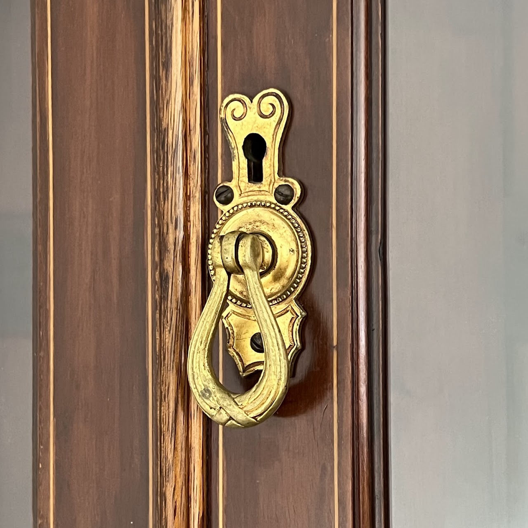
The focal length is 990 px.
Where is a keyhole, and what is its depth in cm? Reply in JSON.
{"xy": [254, 156], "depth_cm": 28.4}
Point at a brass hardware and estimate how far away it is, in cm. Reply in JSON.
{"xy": [254, 266], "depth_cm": 26.8}
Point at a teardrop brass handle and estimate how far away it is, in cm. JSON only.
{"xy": [269, 331], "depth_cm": 26.7}
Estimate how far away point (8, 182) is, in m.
0.310
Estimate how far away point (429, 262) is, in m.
0.275
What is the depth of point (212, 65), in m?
0.288
